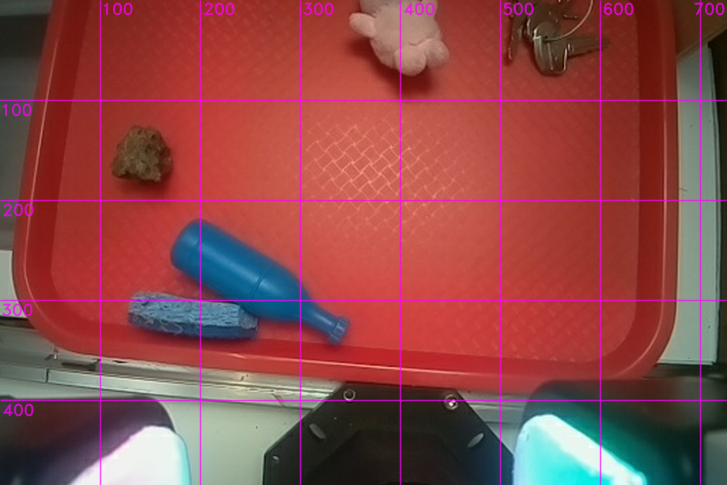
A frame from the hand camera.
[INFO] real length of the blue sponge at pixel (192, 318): 3.1 inches
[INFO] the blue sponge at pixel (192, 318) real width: 0.9 inches
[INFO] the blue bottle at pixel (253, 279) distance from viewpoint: 10.5 inches
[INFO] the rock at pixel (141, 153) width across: 1.4 inches
